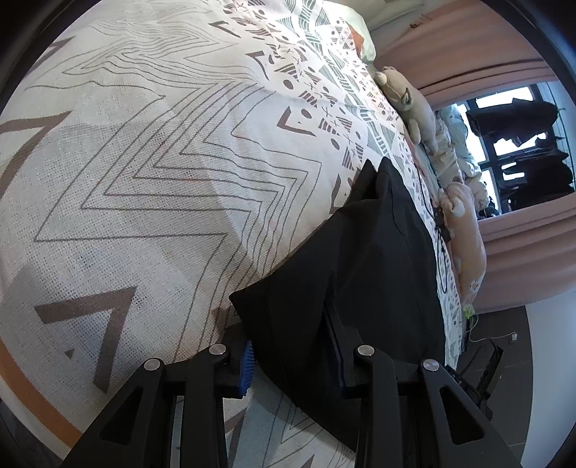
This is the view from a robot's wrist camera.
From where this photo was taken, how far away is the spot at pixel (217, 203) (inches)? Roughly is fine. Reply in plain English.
The depth of the spot at pixel (217, 203) is 4 inches.
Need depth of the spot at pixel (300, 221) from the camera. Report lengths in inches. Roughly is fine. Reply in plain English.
The spot at pixel (300, 221) lies at roughly 5 inches from the camera.
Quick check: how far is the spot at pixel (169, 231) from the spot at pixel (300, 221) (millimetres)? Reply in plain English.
Measured point to point, the spot at pixel (169, 231) and the spot at pixel (300, 221) are 82 millimetres apart.
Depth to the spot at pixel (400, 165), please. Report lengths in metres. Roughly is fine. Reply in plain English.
Looking through the camera, the spot at pixel (400, 165) is about 0.45 metres away.
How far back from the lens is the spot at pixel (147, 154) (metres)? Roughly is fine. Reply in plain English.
From where the picture was taken, the spot at pixel (147, 154) is about 0.07 metres away.
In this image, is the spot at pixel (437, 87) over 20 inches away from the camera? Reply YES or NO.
YES
